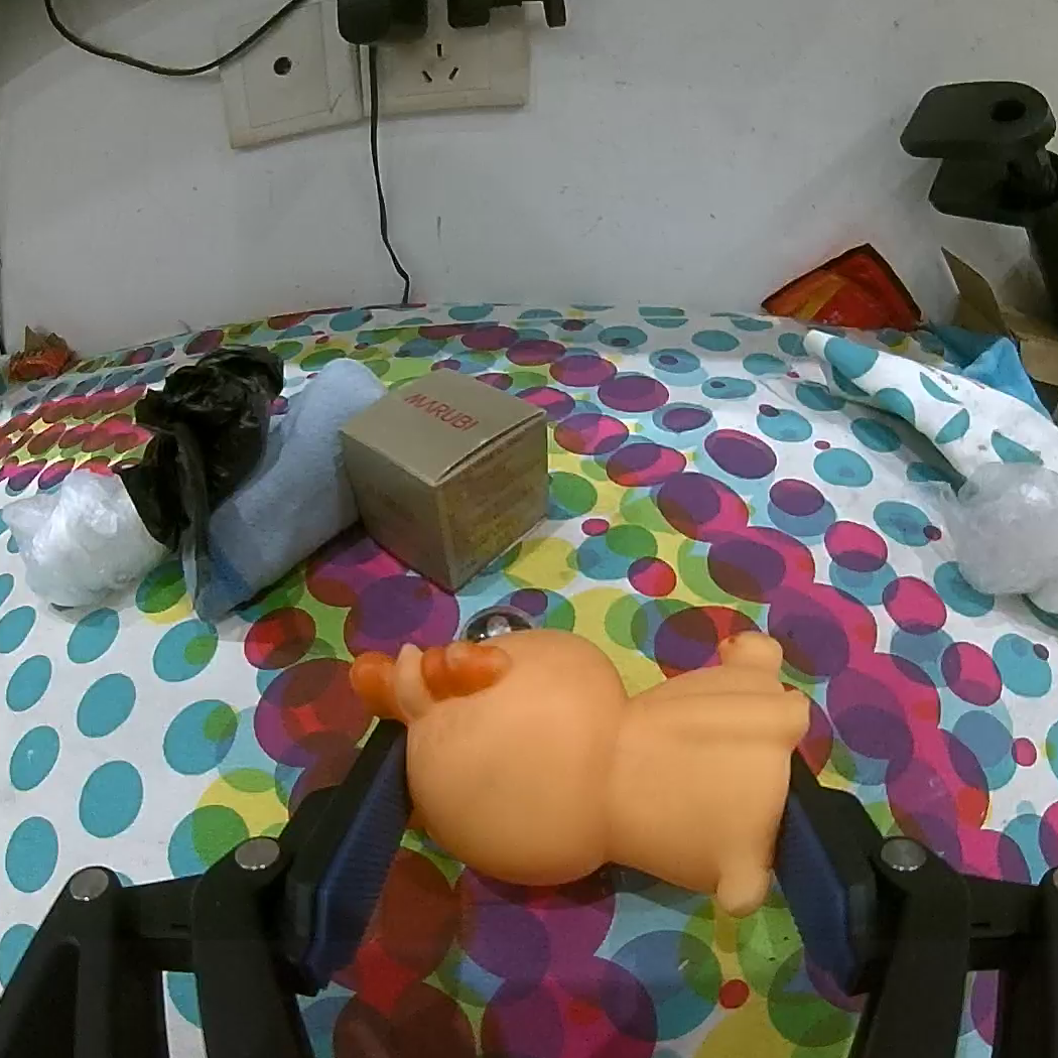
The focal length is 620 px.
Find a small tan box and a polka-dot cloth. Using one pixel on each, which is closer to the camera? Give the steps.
Small tan box: pixel (446, 456), depth ≈ 15.5 cm
Polka-dot cloth: pixel (591, 1025), depth ≈ 9.9 cm
Compare the depths: 9.9 < 15.5
Closer: polka-dot cloth
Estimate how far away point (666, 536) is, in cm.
19.5
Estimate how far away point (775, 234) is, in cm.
29.1
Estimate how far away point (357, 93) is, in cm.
23.4
